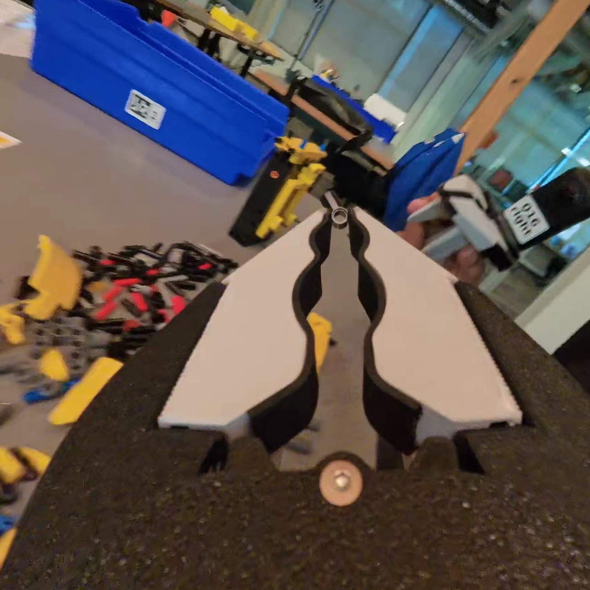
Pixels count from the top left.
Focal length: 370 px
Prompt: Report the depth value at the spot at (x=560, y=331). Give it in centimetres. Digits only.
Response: 268.9

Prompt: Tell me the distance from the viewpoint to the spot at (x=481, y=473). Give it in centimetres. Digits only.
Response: 5.8

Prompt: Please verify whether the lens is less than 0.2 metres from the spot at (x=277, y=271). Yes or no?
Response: Yes.

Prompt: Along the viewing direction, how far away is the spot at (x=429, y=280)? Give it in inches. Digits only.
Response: 3.6

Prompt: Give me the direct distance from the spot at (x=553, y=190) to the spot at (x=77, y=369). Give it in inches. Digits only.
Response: 14.9

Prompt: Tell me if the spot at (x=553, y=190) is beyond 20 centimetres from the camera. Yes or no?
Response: Yes.

